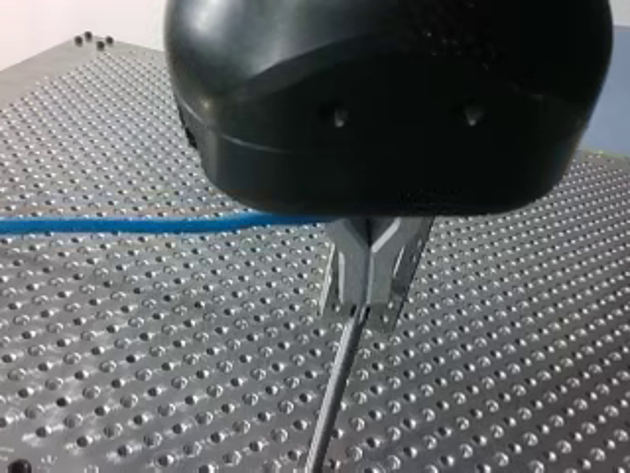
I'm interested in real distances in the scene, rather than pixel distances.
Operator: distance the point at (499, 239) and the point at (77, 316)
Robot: I'd say 0.37 m.
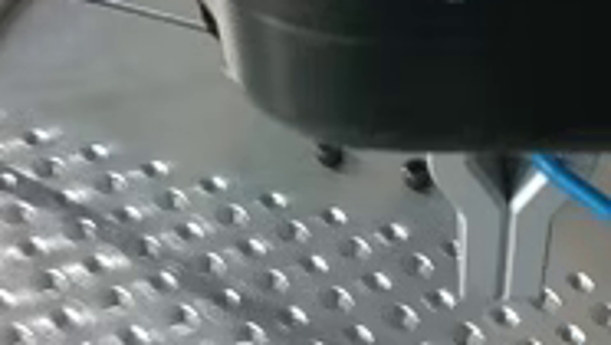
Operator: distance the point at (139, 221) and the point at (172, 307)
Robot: I'd say 0.03 m.
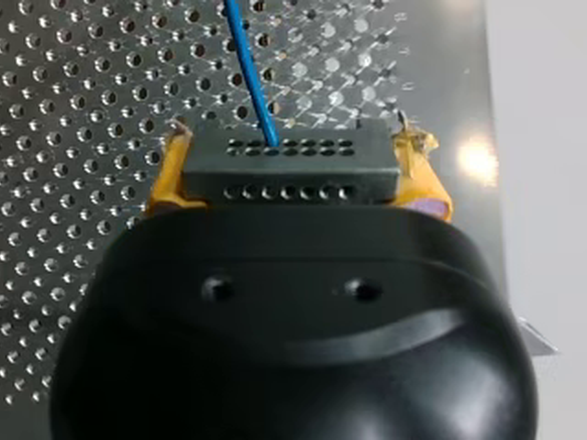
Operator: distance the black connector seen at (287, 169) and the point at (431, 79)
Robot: I'd say 0.25 m.
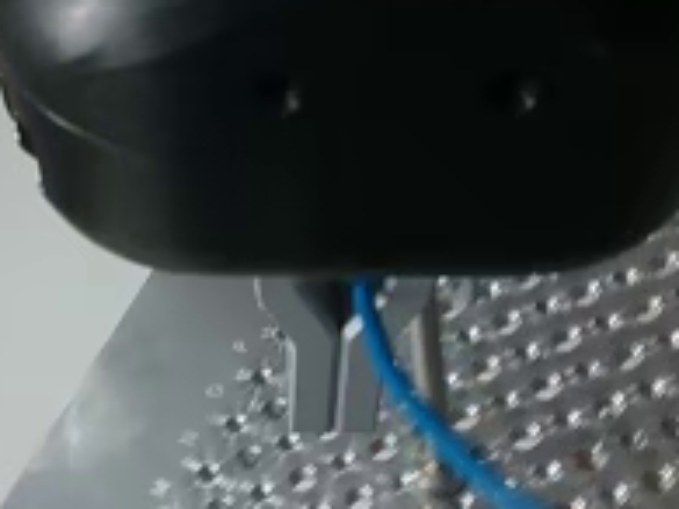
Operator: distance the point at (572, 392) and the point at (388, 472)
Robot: I'd say 0.06 m.
